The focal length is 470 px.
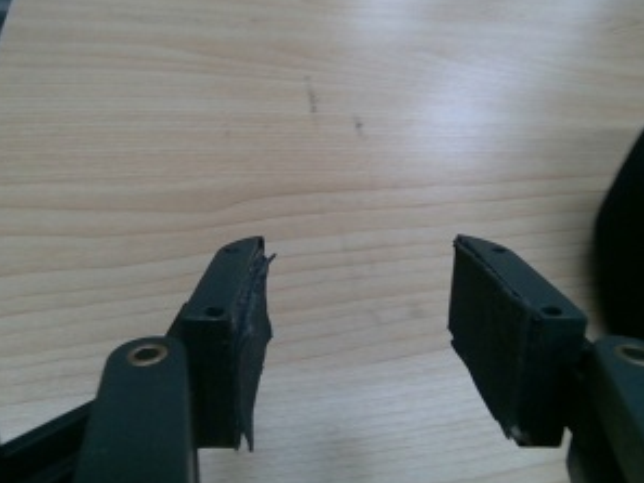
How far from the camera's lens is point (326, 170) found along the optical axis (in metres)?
0.209

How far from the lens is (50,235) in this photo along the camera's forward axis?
0.168 metres

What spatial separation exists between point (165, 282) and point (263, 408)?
0.184 ft

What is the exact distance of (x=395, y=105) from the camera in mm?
245

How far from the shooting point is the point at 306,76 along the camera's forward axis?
0.248 m

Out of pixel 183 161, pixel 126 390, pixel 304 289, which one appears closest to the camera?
pixel 126 390

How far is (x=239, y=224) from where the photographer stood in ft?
0.606

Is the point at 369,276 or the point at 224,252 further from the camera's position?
the point at 369,276

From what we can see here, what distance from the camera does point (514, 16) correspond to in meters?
0.327

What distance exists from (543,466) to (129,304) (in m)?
0.144

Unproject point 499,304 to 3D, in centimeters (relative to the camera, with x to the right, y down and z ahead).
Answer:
(3.1, 1.1, 8.3)

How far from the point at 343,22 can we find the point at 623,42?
19.9 cm

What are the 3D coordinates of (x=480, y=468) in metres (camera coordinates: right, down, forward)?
(0.049, 0.070, 0.144)

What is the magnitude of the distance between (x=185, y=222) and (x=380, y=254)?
0.253 ft

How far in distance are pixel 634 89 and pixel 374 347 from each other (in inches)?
9.96

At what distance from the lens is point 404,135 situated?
232mm

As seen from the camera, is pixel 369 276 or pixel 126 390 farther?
pixel 369 276

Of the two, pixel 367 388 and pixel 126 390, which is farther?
pixel 367 388

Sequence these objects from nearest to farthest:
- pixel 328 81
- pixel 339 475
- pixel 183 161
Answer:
pixel 339 475 < pixel 183 161 < pixel 328 81

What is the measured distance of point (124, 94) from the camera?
0.717ft

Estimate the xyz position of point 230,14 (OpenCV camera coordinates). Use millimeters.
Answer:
(-53, -133, 273)

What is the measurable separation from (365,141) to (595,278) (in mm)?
115

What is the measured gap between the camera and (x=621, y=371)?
0.064 meters
